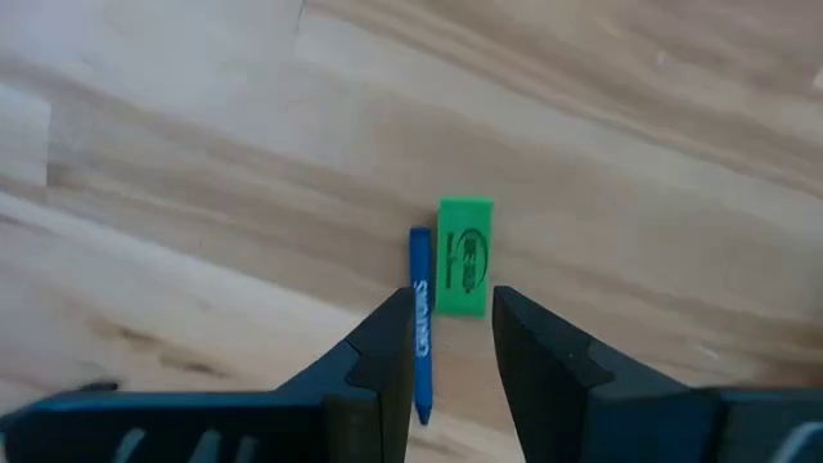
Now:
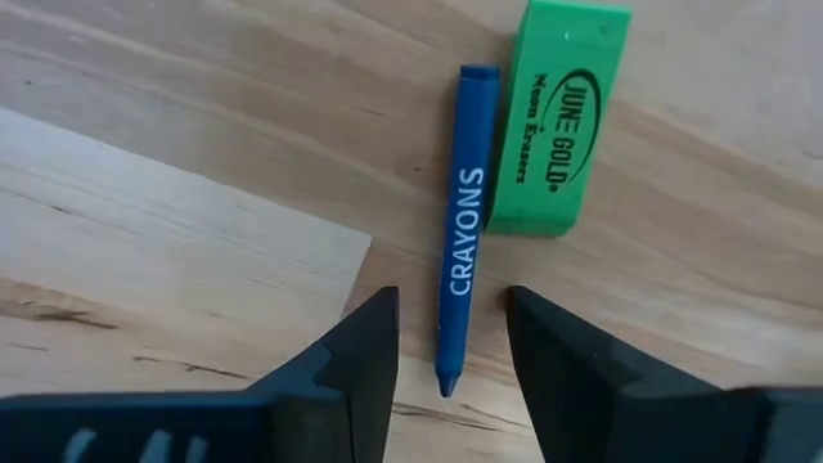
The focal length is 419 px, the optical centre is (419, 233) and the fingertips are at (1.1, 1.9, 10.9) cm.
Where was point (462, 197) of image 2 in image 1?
[417, 296]
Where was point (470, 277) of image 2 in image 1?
[427, 342]
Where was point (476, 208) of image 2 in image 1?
[425, 302]
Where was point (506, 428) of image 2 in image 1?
[470, 453]
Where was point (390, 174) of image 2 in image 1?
[377, 283]
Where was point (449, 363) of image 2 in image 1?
[423, 400]
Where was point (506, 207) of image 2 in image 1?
[442, 302]
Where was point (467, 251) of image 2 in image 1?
[424, 327]
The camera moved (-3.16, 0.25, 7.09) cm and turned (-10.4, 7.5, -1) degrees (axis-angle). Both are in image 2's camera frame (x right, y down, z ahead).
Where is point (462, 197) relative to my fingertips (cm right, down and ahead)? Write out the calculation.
In image 1: (417, 296)
Lens distortion: small
Without the rotation = (417, 296) rotated by (10.4, -7.5, 1) degrees = (362, 219)
Disparity in x = 362 − 462 = -100 px
Pixels from centre = 362 − 419 = -57 px
Depth = (focal length × move right − pixels from centre × move ahead) / disparity = (419 × (-3.16) − (-57) × 7.09) / (-100) = (-1324.04 − (-404.13)) / (-100) = -919.91 / (-100) = 9.2 cm
Right of the camera = (x − centre x) × depth / focal length = (462 − 419) × 9.2 / 419 = 0.9 cm
Down from the camera = (y − centre y) × depth / focal length = (197 − 233) × 9.2 / 419 = -0.8 cm
From the fingertips = (right, down, depth) − fingertips = (0.9, -0.8, 9.2) − (1.1, 1.9, 10.9) = (-0.2, -2.7, -1.7) cm
Is that point where the fingertips would close? no
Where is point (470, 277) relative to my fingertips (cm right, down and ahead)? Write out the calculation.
In image 1: (427, 342)
Lens distortion: small
Without the rotation = (427, 342) rotated by (10.4, -7.5, 1) degrees = (371, 264)
Disparity in x = 371 − 470 = -99 px
Pixels from centre = 371 − 419 = -48 px
Depth = (focal length × move right − pixels from centre × move ahead) / disparity = (419 × (-3.16) − (-48) × 7.09) / (-99) = (-1324.04 − (-340.32)) / (-99) = -983.72 / (-99) = 9.9 cm
Right of the camera = (x − centre x) × depth / focal length = (470 − 419) × 9.9 / 419 = 1.2 cm
Down from the camera = (y − centre y) × depth / focal length = (277 − 233) × 9.9 / 419 = 1.0 cm
From the fingertips = (right, down, depth) − fingertips = (1.2, 1.0, 9.9) − (1.1, 1.9, 10.9) = (0.1, -0.9, -1.0) cm
Is that point where the fingertips would close? maybe
